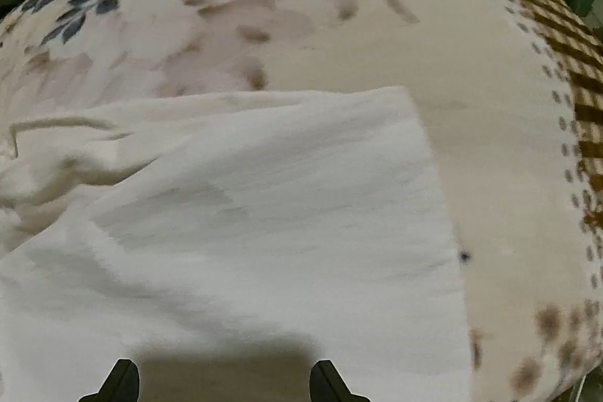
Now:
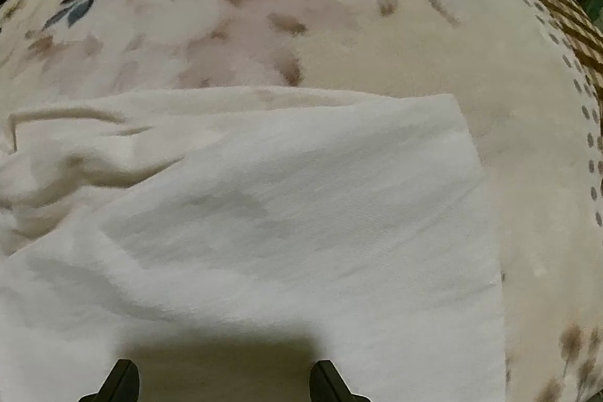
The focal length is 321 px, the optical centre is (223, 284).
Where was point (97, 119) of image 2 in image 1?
[88, 126]
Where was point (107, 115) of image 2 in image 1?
[97, 123]
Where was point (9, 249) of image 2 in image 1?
[12, 245]
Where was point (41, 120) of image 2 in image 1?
[40, 129]
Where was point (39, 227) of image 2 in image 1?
[39, 223]
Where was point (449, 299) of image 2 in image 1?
[407, 275]
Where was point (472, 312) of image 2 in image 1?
[433, 288]
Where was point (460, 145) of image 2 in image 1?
[415, 133]
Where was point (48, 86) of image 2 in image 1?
[45, 98]
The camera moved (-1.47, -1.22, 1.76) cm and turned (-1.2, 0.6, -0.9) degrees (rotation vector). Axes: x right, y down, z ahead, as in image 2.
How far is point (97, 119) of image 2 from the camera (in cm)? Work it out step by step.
In image 1: (88, 126)
Lens distortion: too large to triangulate
Depth by eye ~ 14.7 cm
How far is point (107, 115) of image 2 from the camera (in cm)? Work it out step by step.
In image 1: (97, 123)
Lens distortion: too large to triangulate
Depth by eye ~ 14.5 cm
